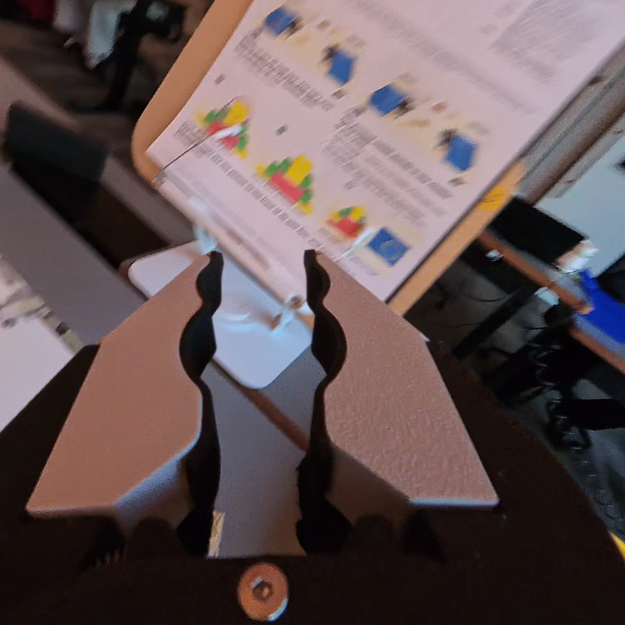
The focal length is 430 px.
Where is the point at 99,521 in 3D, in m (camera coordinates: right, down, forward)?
(-0.031, 0.030, 0.060)

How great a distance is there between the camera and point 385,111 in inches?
14.89

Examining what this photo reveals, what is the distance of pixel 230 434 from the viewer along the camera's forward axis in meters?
0.423

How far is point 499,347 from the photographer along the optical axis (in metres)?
2.865

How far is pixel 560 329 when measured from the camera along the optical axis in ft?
5.220

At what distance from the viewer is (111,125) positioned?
2.245 metres

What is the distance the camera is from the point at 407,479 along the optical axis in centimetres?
7.0

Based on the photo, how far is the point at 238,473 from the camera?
0.400m

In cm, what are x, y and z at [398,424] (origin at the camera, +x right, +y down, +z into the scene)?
(1.4, 2.0, 7.9)

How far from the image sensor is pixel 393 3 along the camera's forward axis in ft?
1.225

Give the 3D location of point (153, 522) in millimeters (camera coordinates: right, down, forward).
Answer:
(-23, 29, 60)

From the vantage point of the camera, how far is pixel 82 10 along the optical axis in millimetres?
2400
